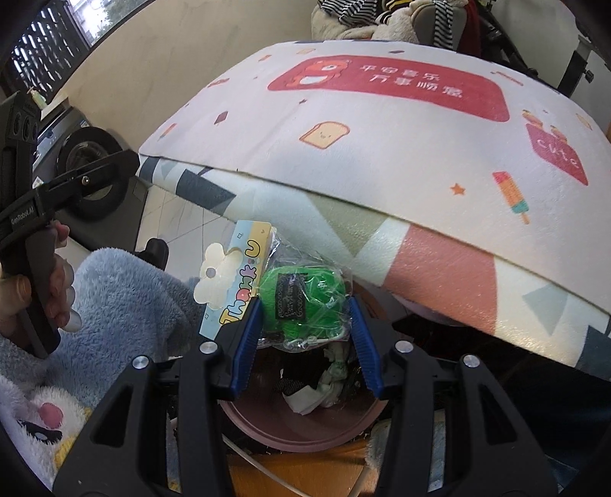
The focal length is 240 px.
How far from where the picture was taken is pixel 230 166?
0.238 metres

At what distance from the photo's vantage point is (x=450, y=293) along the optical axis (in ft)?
0.414

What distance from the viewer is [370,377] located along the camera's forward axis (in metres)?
0.071

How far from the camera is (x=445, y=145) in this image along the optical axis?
0.175 metres

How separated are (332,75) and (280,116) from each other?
138mm

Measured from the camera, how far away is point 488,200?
0.454 feet

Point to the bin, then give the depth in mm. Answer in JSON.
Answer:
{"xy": [290, 436], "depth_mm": 246}

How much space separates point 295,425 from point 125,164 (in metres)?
0.406

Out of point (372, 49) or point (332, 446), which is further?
point (372, 49)

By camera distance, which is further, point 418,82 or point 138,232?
point 138,232

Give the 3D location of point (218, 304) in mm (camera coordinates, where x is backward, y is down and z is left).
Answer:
(-144, 39, 57)

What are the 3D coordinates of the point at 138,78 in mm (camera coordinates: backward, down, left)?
(-710, -821, 830)

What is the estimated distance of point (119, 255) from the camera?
0.907 feet

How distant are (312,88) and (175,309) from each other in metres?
0.411

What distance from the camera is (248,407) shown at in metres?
0.290

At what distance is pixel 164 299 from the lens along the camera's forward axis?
0.326 metres

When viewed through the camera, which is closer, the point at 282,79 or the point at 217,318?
the point at 217,318

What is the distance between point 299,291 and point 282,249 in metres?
0.036
